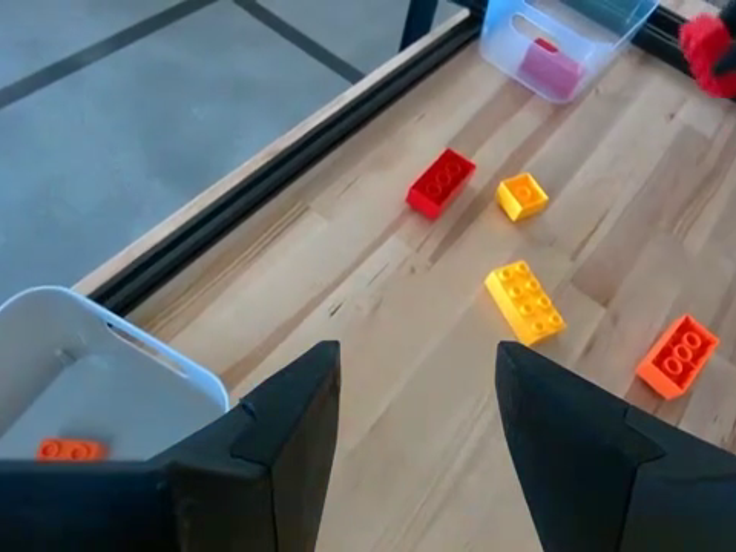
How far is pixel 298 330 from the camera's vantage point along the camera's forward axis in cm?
37.0

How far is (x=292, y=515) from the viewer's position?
0.064 metres

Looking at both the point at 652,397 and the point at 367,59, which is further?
the point at 367,59

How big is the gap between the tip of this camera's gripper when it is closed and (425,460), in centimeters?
25.1

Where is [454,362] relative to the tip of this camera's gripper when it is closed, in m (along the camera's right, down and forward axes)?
(0.053, 0.045, 0.264)

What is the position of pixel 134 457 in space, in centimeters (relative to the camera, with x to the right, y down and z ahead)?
(-14.6, 11.4, 31.1)

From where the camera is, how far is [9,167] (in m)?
1.365

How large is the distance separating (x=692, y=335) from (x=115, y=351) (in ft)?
1.399

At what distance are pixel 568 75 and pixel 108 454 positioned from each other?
1.730ft

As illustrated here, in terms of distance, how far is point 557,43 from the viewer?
49.1 centimetres

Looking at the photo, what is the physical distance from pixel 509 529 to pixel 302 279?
0.229 meters

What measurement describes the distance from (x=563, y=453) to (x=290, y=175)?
1.258 ft

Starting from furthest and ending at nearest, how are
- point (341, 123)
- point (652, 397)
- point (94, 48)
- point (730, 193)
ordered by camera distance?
1. point (94, 48)
2. point (730, 193)
3. point (341, 123)
4. point (652, 397)

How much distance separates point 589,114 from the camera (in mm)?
534

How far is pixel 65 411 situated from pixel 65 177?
127.7 cm

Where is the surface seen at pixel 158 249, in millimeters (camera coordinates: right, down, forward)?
(-152, -20, 366)

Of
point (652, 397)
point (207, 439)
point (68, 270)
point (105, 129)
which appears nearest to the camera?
point (207, 439)

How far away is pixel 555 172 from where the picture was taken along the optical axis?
19.05 inches

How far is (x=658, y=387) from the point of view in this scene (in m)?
0.371

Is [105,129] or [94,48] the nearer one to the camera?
[105,129]

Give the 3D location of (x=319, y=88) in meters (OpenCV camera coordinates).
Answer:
(-0.161, -0.631, 1.675)

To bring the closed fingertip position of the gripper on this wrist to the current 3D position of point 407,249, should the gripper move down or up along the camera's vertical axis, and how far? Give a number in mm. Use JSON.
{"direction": "up", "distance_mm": 43}

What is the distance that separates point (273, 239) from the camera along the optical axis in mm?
405

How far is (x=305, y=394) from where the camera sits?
0.254 ft

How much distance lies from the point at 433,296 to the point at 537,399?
1.029ft

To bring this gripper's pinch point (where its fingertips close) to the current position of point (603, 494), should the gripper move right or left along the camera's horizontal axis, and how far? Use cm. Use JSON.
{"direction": "right", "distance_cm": 2.0}
